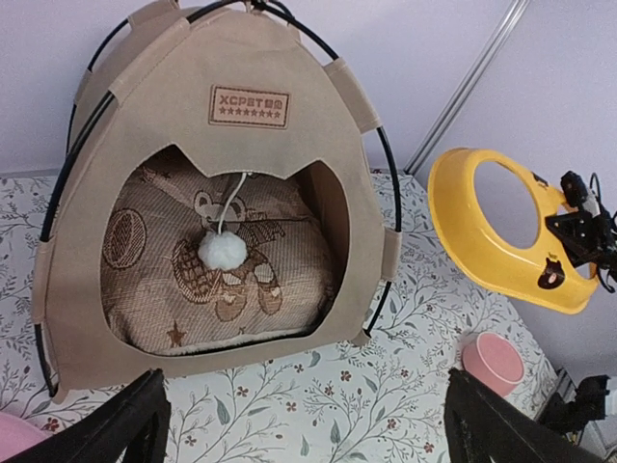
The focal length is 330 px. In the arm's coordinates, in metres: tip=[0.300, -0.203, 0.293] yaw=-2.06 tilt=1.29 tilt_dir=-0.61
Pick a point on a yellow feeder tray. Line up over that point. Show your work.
Yellow feeder tray: pixel (538, 275)
Going straight down, the gripper lands at: (196, 459)
Error right in the picture ≈ 0.320 m
Error up in the picture ≈ 0.167 m
Picture right, in the arm's axes = (cos(yaw), sin(yaw)) = (cos(-2.06), sin(-2.06)) = (-0.470, -0.883)
Picture up, in the arm's axes = (-sin(yaw), cos(yaw)) = (0.883, -0.470)
Move = error right × picture right + error up × picture up = 0.320 × (-0.470, -0.883) + 0.167 × (0.883, -0.470) = (-0.003, -0.361) m
Target = tip + move = (0.300, -0.203) + (-0.003, -0.361) = (0.297, -0.564) m
Length of the move = √((-0.003)² + (-0.361)²) = 0.361 m
Lined up to begin with (within 0.02 m)? 0.361 ≥ 0.02, so no
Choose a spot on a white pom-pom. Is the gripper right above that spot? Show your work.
White pom-pom: pixel (222, 251)
Going straight down, the gripper lands at: (196, 459)
Error right in the picture ≈ -0.025 m (measured in the arm's xy plane; from this camera angle, the point appears right of the landing spot)
Error up in the picture ≈ 0.176 m
Picture right, in the arm's axes = (cos(yaw), sin(yaw)) = (cos(-2.06), sin(-2.06)) = (-0.470, -0.883)
Picture up, in the arm's axes = (-sin(yaw), cos(yaw)) = (0.883, -0.470)
Move = error right × picture right + error up × picture up = -0.025 × (-0.470, -0.883) + 0.176 × (0.883, -0.470) = (0.167, -0.061) m
Target = tip + move = (0.300, -0.203) + (0.167, -0.061) = (0.467, -0.264) m
Length of the move = √(0.167² + (-0.061)²) = 0.178 m
Lined up (within 0.02 m)? 0.178 ≥ 0.02, so no
